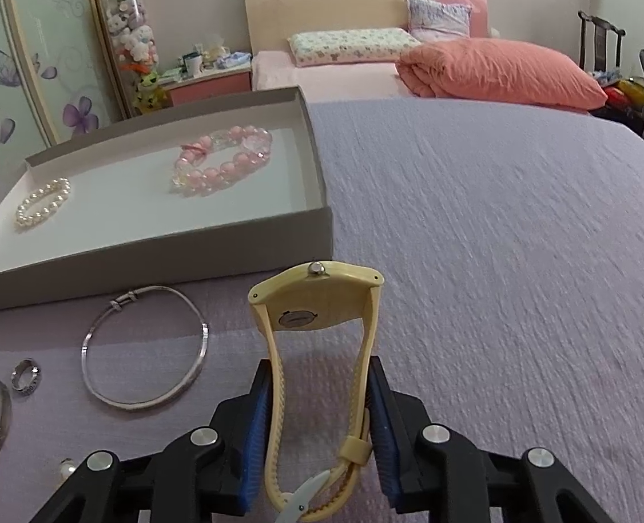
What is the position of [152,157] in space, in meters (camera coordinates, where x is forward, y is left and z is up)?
(0.292, 0.157, 0.099)

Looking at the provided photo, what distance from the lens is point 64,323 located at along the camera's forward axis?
163 mm

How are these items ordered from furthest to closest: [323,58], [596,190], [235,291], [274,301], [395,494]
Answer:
[323,58], [596,190], [235,291], [274,301], [395,494]

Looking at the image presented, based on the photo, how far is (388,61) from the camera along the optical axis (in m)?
1.518

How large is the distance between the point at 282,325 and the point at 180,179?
0.587 feet

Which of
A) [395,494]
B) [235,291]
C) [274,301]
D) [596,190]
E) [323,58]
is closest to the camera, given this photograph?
[395,494]

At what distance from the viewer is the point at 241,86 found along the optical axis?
5.432 feet

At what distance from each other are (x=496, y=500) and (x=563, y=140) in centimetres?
37.0

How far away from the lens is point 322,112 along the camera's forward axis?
13.19 inches

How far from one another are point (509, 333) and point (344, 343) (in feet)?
0.254

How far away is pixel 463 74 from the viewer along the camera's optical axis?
35.43 inches

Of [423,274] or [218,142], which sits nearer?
[423,274]

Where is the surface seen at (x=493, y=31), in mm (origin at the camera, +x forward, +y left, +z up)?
(1775, -1134, 1547)

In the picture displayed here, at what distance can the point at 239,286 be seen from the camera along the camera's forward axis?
17.5cm

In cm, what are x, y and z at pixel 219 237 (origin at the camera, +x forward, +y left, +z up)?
(15.7, 4.6, 1.1)

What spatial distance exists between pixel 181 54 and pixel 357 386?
223.5 centimetres

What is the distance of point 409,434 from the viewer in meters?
0.076

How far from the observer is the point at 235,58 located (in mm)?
1684

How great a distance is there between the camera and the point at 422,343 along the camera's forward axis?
0.477ft

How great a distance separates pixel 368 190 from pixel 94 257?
0.170 m

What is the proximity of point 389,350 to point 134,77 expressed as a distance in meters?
2.174

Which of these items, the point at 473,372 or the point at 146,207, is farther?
the point at 146,207

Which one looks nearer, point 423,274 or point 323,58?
point 423,274
